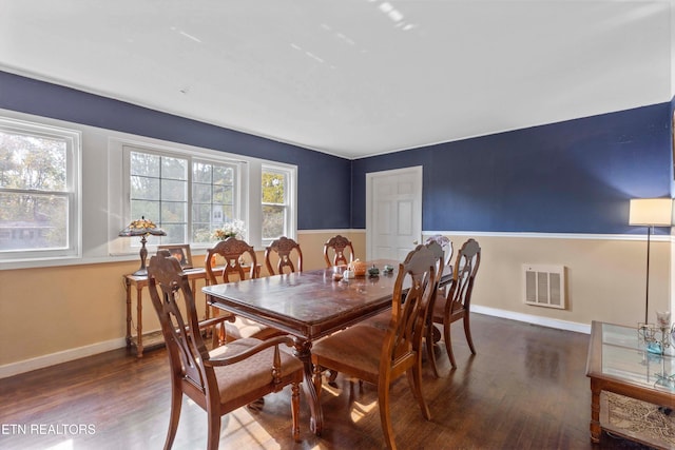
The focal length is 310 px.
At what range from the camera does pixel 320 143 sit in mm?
4719

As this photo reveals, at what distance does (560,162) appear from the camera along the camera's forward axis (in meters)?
3.62

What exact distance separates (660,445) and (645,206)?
207 cm

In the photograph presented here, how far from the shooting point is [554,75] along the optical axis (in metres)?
2.49

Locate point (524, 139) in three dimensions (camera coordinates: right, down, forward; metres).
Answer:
(2.36, -1.08, 3.87)

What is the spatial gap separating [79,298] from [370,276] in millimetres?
2608

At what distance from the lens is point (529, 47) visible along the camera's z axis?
209cm

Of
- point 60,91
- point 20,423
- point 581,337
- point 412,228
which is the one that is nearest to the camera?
point 20,423

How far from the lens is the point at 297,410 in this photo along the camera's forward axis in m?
1.72

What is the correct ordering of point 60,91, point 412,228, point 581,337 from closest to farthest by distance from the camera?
point 60,91, point 581,337, point 412,228

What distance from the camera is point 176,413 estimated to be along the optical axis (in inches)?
61.2

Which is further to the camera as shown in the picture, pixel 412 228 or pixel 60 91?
pixel 412 228

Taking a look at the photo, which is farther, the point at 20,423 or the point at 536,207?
the point at 536,207

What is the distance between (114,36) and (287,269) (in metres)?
2.48

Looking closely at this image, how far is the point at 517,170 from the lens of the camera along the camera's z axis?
3.94 meters

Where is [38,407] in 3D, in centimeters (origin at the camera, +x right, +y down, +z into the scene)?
(-197, 120, 202)

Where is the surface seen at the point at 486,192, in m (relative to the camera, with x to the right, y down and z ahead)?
(2.04, -0.45, 4.20)

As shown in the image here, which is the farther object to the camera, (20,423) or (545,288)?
(545,288)

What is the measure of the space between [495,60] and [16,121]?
3777mm

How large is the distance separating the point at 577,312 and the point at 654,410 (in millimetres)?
1705

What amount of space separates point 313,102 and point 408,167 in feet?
7.83

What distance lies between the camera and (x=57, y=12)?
1.77 m

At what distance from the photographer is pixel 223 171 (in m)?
3.94
